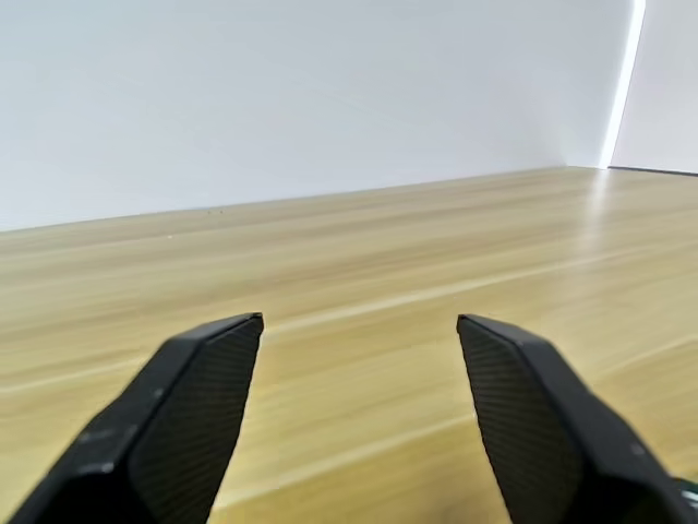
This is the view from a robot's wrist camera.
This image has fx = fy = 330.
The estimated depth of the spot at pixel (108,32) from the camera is 41.1 cm.
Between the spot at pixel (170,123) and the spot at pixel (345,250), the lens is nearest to the spot at pixel (345,250).
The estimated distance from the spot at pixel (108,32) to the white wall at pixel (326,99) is 29.2 cm.
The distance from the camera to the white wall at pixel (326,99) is 52.9 cm.
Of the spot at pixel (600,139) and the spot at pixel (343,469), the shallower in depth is the spot at pixel (343,469).
